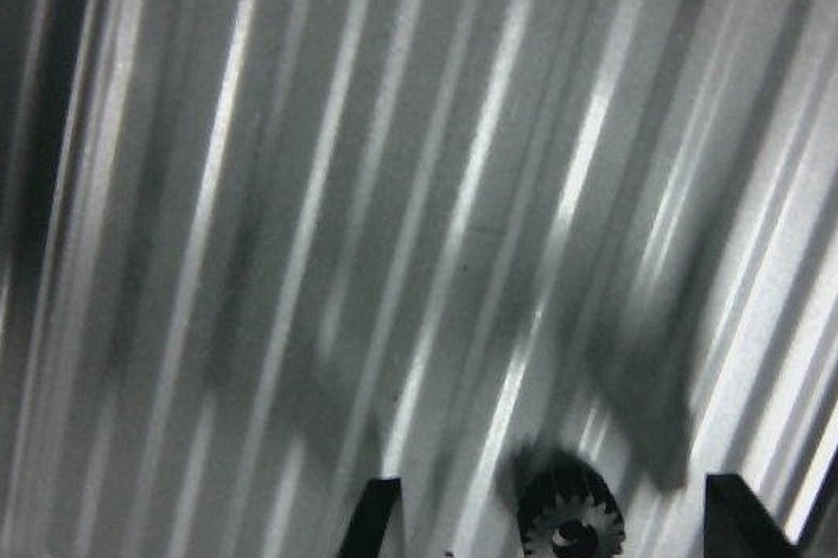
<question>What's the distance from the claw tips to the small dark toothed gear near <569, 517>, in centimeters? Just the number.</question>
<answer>0.9</answer>
